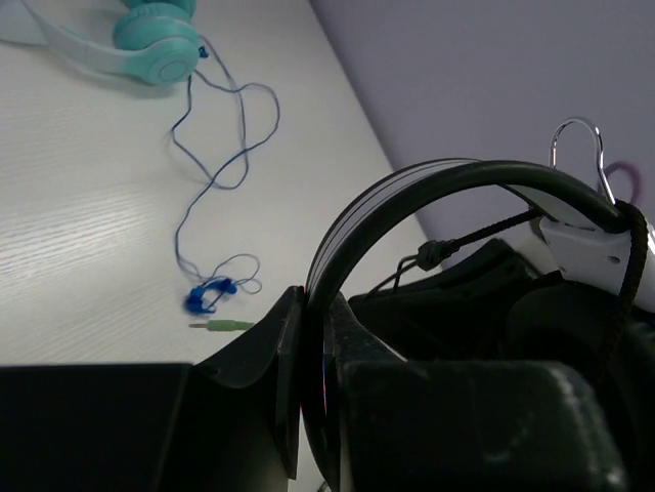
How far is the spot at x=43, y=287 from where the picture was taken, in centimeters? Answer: Somewhere near 31.6 centimeters.
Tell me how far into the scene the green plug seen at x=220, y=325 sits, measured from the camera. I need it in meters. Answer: Approximately 0.420 meters.
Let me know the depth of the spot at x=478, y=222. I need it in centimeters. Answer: 77.6 centimeters, roughly.
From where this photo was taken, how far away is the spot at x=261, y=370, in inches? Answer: Maybe 2.9 inches.
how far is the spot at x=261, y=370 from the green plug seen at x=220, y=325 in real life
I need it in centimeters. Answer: I'd say 36.7 centimeters.
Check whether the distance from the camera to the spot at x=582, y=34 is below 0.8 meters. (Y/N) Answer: Y.
